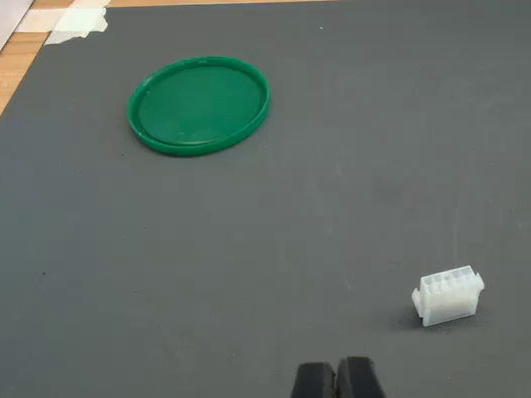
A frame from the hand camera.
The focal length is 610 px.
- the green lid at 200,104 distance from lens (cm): 38
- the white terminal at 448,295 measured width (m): 0.03
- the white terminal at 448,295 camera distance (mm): 262
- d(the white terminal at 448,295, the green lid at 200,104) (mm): 207
